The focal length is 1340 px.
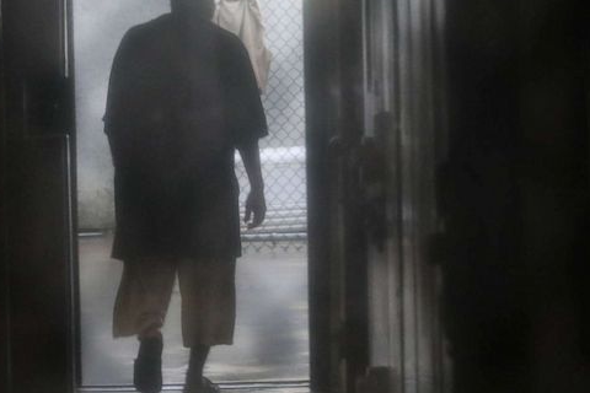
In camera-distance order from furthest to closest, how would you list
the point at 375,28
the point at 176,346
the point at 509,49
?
the point at 176,346
the point at 375,28
the point at 509,49

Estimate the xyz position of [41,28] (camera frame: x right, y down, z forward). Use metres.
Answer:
(-0.66, -0.44, 3.46)

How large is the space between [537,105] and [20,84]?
2.13m

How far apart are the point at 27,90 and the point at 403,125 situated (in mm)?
1706

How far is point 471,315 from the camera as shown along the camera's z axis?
1.46 meters

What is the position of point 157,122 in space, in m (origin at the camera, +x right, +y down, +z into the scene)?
(-0.36, -0.19, 3.49)

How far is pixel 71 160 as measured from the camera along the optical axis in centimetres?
359

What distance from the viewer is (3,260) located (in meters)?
2.58

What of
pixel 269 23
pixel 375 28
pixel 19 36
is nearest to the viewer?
pixel 375 28

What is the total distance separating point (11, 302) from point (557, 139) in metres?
2.23

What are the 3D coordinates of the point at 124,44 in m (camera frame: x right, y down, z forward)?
(-0.45, -0.40, 3.51)

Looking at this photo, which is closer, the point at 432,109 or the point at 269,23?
the point at 432,109

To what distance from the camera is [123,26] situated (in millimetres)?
5606

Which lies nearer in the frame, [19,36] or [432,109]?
[432,109]

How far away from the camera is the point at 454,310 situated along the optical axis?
149cm

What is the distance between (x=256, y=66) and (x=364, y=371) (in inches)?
156

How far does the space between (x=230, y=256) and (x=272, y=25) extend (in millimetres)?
3125

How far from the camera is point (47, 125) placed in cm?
344

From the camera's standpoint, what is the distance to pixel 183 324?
11.9 ft

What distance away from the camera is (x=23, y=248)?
3.49 meters

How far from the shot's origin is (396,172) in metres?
2.06

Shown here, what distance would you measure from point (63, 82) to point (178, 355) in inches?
48.0

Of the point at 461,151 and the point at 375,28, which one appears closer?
the point at 461,151
